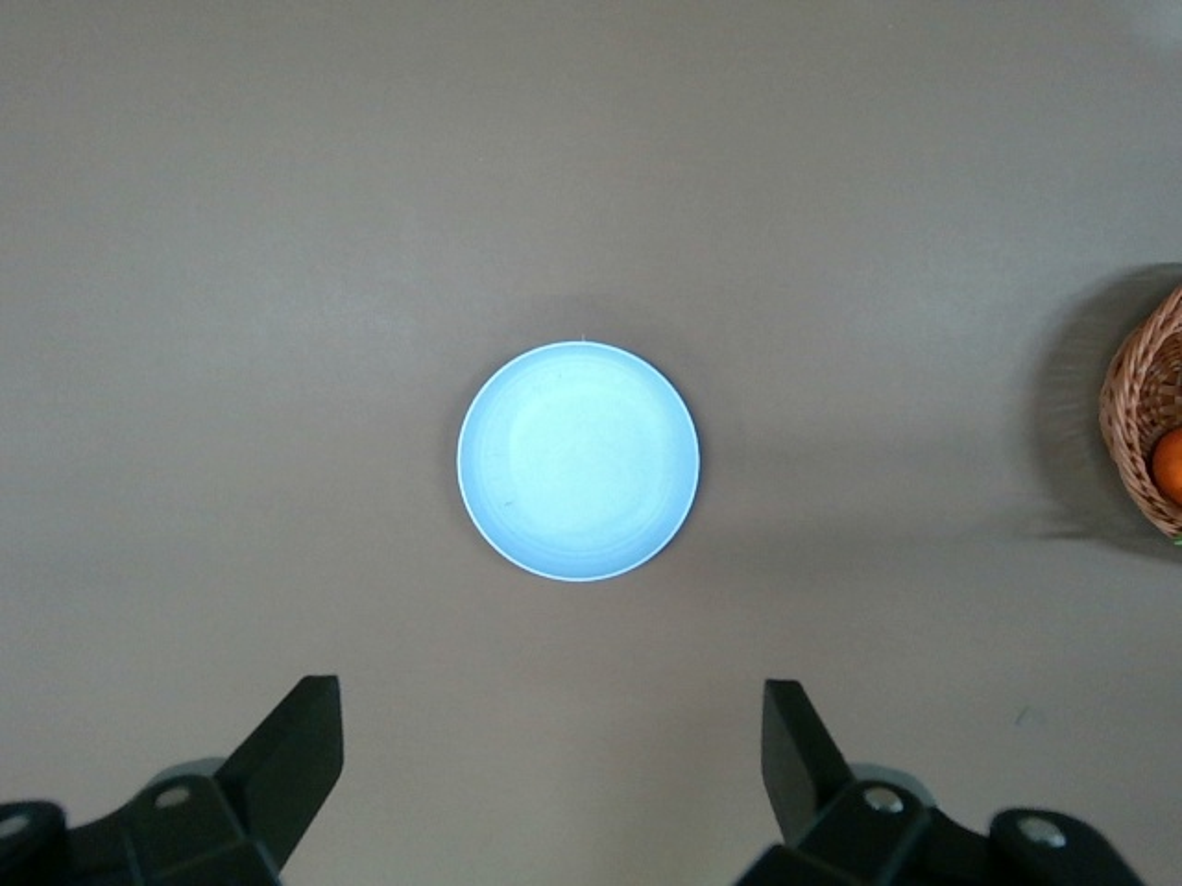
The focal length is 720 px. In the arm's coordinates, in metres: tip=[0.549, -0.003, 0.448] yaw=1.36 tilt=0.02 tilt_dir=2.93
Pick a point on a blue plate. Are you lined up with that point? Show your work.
Blue plate: at (577, 460)
Going straight down, the gripper lands at: (585, 486)
Error right in the picture ≈ -0.007 m
Error up in the picture ≈ 0.022 m
Picture right, in the arm's axes = (cos(yaw), sin(yaw)) = (cos(1.36), sin(1.36)) = (0.209, 0.978)
Picture up, in the arm's axes = (-sin(yaw), cos(yaw)) = (-0.978, 0.209)
Move = error right × picture right + error up × picture up = -0.007 × (0.209, 0.978) + 0.022 × (-0.978, 0.209) = (-0.023, -0.002) m
Target = tip + move = (0.549, -0.003) + (-0.023, -0.002) = (0.526, -0.005) m
Distance to move = √((-0.023)² + (-0.002)²) = 0.023 m
Lined up (within 0.02 m)? 0.023 ≥ 0.02, so no
